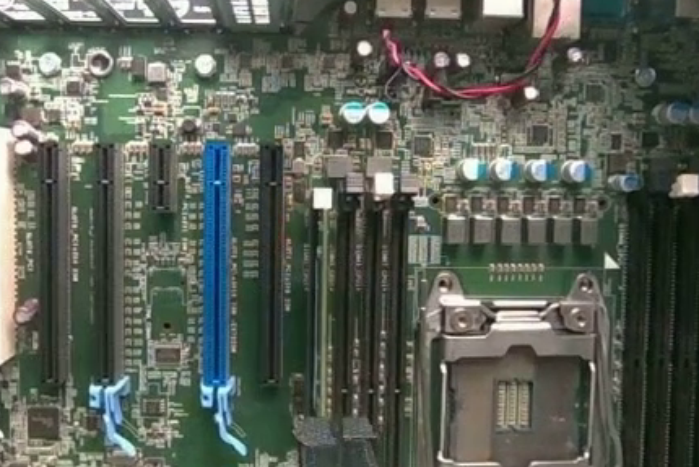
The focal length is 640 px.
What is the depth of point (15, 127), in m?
0.230
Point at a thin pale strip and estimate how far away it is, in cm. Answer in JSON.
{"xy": [324, 287], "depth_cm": 23.1}
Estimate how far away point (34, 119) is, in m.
0.239
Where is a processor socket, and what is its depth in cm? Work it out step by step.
Position in the image: (512, 392)
Edge pixels: (431, 390), (608, 390)
Apparent size = 608 - 431 = 177 px
Physical size ≈ 7.1 cm
Depth = focal length × physical size / apparent size = 640 × 7.1 / 177 = 25.7 cm
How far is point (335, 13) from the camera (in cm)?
24.3
